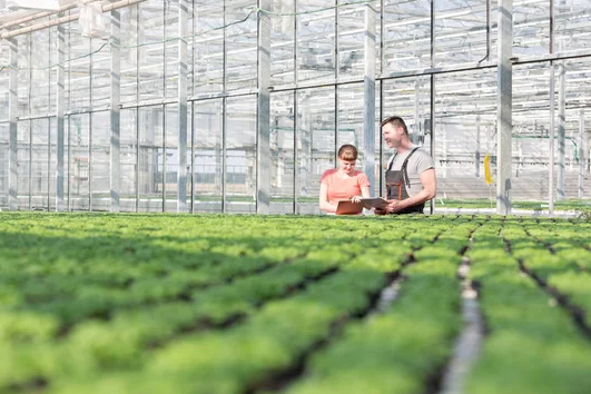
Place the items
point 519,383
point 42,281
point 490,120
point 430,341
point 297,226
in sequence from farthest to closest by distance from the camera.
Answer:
1. point 490,120
2. point 297,226
3. point 42,281
4. point 430,341
5. point 519,383

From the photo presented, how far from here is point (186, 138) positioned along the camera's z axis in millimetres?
19638

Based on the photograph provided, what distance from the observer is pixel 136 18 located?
68.0 feet

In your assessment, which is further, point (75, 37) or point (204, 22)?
point (75, 37)

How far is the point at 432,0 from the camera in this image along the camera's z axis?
1413 cm

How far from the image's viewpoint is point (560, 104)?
25.1m

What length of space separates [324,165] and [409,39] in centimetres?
1237

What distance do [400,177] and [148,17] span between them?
14.9 meters

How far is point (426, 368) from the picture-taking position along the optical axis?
248cm

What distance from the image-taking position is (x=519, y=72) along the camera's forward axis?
31.8 metres

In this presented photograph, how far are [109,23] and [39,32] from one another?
168 inches

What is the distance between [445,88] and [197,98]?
18143 millimetres

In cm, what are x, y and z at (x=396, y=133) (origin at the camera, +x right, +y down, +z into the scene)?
(112, -71, 891)

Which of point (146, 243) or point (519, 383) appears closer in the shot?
point (519, 383)

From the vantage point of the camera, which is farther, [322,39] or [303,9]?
[322,39]

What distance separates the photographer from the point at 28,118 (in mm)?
25530

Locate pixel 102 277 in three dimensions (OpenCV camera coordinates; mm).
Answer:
(-1031, 432, 4288)

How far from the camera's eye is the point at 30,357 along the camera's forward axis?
246cm

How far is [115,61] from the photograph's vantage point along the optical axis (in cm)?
2155

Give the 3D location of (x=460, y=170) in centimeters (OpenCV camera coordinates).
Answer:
(910, -144, 4447)

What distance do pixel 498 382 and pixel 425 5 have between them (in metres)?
20.7

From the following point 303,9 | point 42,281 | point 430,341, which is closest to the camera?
point 430,341

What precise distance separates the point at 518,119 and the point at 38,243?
132 feet
